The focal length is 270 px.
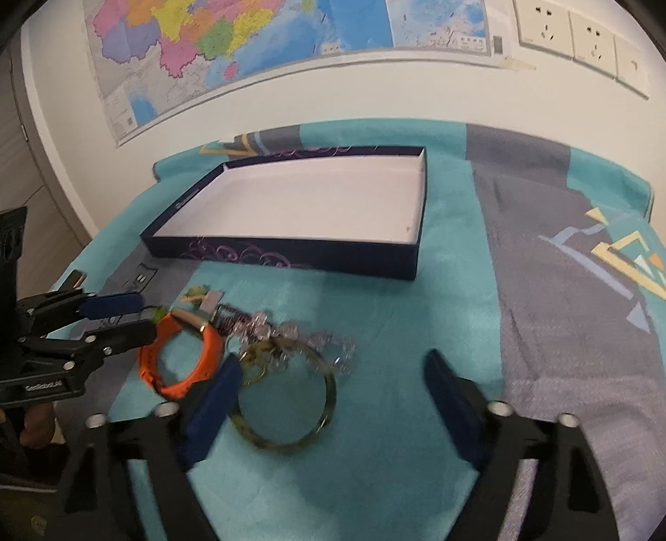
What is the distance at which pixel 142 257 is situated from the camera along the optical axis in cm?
27.9

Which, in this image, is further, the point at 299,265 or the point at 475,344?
the point at 299,265

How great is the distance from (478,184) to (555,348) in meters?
0.20

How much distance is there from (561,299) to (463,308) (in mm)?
80

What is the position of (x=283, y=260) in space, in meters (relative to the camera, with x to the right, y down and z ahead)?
(-0.037, -0.008, 0.202)

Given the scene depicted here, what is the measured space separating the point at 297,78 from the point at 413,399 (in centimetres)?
44.2

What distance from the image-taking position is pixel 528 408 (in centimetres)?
9.9

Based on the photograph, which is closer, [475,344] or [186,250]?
[475,344]

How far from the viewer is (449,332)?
0.473 ft

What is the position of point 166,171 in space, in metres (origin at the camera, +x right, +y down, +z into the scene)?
(-0.399, -0.245, 0.528)

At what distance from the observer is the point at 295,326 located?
0.545 feet

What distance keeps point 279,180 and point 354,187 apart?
10.9 cm

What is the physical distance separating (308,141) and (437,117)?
20.2 centimetres

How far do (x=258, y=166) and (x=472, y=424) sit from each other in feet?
1.26

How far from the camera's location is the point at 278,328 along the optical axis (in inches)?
6.40

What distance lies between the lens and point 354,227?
0.23 metres

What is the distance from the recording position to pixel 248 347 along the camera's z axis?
150 mm

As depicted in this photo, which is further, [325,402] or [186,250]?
[186,250]

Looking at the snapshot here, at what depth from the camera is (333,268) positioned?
0.19m

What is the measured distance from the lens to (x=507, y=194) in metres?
0.23

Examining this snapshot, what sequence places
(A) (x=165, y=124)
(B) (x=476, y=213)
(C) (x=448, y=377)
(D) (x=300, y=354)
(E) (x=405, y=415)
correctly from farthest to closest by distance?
1. (A) (x=165, y=124)
2. (B) (x=476, y=213)
3. (D) (x=300, y=354)
4. (E) (x=405, y=415)
5. (C) (x=448, y=377)

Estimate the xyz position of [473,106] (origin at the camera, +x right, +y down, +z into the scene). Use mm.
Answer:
(195, -232, 287)

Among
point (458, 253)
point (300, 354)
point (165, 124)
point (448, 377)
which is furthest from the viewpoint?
point (165, 124)
